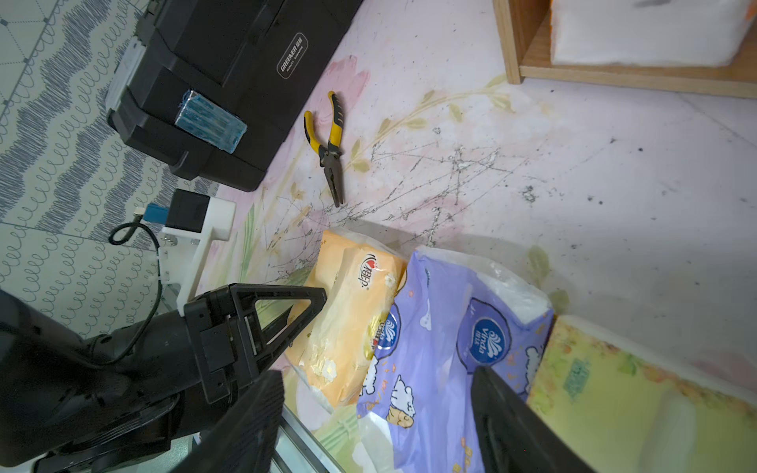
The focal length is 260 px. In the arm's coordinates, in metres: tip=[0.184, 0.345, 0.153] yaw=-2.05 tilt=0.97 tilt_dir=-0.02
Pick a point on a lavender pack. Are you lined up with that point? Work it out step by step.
Lavender pack: pixel (441, 348)
Spot straight below the gripper: (456, 365)
Error right in the picture ≈ -0.008 m
Error up in the picture ≈ 0.009 m
Picture right, in the arm's axes = (cos(yaw), sin(yaw)) = (cos(-2.05), sin(-2.05)) = (-0.461, -0.887)
Picture up, in the arm's axes = (-sin(yaw), cos(yaw)) = (0.887, -0.461)
Move = error right × picture right + error up × picture up = -0.008 × (-0.461, -0.887) + 0.009 × (0.887, -0.461) = (0.012, 0.003) m
Target = tip + move = (0.184, 0.345) + (0.012, 0.003) = (0.196, 0.348) m
Length of the move = √(0.012² + 0.003²) = 0.012 m
Lined up (within 0.02 m)? 0.012 < 0.02, so yes
